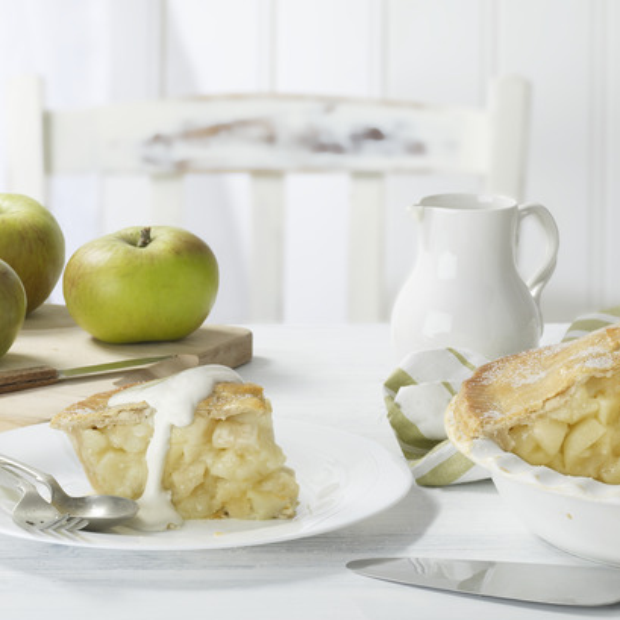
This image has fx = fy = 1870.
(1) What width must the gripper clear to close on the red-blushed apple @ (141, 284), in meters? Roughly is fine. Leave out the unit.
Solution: 0.08
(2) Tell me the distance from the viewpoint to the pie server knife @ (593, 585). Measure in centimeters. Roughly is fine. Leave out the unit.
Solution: 84
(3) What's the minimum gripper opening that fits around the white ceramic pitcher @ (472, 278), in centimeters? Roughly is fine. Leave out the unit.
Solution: 10
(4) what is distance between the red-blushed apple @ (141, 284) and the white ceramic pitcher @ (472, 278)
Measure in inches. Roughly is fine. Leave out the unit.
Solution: 10
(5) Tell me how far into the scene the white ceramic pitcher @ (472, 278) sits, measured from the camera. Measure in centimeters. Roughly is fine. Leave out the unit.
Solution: 113
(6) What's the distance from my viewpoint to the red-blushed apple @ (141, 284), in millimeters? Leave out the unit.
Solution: 1237
